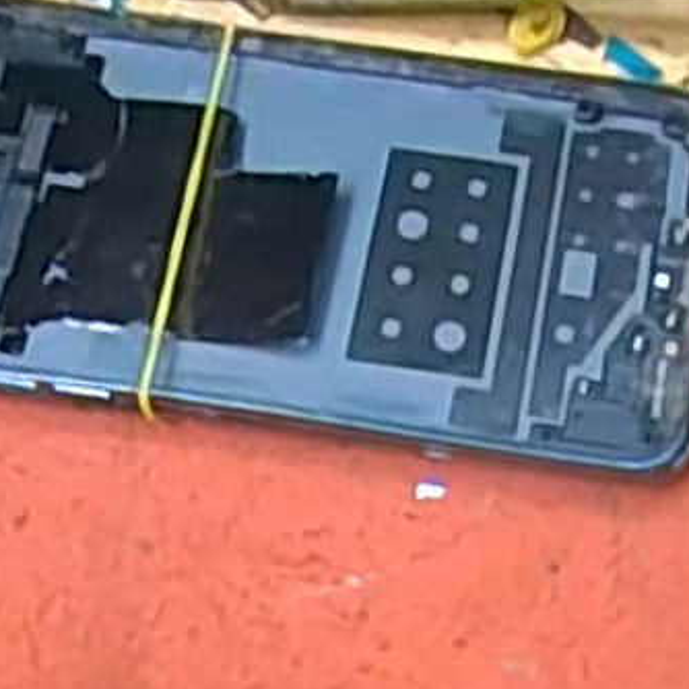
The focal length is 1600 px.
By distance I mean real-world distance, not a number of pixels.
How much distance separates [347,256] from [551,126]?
44 millimetres

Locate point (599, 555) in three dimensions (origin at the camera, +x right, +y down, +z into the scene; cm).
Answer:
(4.1, 3.4, 25.7)

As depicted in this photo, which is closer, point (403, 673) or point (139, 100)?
point (403, 673)

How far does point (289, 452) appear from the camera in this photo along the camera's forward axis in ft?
0.88

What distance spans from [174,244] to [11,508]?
0.168 feet

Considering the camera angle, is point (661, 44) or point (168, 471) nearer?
point (168, 471)

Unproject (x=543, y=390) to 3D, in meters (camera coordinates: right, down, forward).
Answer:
(0.032, 0.008, 0.258)

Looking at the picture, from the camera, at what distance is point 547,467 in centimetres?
26.3

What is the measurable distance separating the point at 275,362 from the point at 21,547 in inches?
2.02

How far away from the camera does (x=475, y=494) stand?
26.2 cm

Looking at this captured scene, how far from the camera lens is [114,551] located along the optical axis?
0.863ft

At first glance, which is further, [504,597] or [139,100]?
[139,100]

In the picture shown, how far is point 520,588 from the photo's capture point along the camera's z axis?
0.26 m

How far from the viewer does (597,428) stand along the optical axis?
253 millimetres

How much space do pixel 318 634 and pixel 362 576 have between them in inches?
0.46

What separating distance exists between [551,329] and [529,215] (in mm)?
22

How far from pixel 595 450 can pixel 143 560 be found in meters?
0.07

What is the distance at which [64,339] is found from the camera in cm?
26.8

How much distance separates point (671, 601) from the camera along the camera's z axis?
0.25m

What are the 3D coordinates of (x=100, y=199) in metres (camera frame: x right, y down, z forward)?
(-0.042, -0.025, 0.279)

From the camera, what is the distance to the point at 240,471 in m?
0.27
